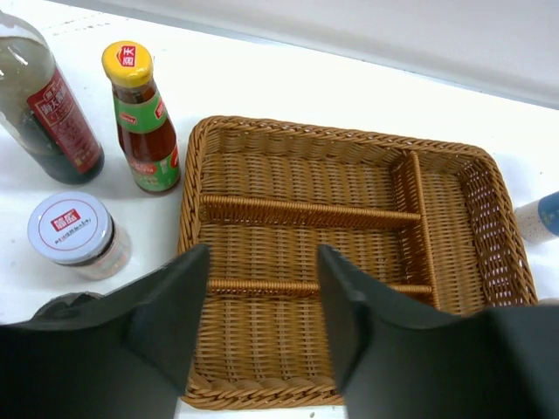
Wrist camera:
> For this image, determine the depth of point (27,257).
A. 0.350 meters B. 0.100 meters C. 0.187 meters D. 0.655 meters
A.
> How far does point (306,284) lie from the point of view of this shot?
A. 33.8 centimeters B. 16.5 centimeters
A.
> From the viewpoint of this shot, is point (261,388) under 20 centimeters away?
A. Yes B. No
B.
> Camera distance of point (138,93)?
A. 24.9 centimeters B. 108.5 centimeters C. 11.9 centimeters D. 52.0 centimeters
A.
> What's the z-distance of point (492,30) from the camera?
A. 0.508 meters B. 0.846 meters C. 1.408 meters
A.
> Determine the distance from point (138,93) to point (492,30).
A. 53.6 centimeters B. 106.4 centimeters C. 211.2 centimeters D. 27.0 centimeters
A.
